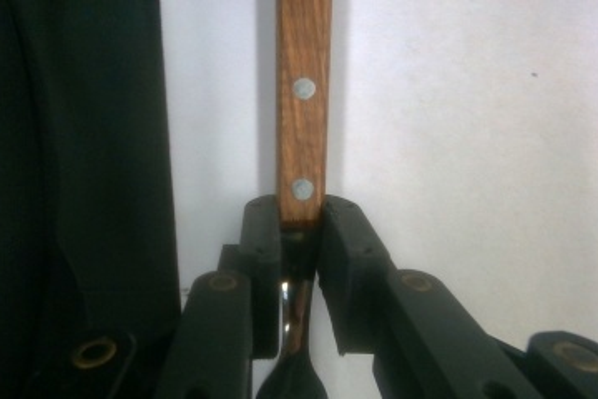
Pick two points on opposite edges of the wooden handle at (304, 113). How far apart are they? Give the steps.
Actual size ≈ 1.2 cm
Edge pixels: (278, 113), (326, 113)
Size in pixels = 326 − 278 = 48 px
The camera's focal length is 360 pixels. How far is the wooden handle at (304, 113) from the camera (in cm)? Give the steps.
Distance from the camera = focal length × actual size / size in pixels = 360 × 1.2 / 48 = 9.0 cm
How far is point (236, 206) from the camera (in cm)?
11.4
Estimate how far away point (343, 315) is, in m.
0.075
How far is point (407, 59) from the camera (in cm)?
11.3
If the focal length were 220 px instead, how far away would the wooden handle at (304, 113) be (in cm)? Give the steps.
Distance from the camera = focal length × actual size / size in pixels = 220 × 1.2 / 48 = 5.5 cm
